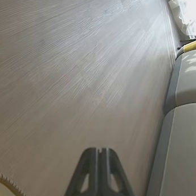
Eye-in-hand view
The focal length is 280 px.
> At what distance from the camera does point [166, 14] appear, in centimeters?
339.3 cm.
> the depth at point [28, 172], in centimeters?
70.1 cm.
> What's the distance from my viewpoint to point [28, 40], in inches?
34.5 in.
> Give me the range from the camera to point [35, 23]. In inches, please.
37.1 in.
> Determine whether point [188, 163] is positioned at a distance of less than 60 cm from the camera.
No.
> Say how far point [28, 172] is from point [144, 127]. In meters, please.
0.980 m.
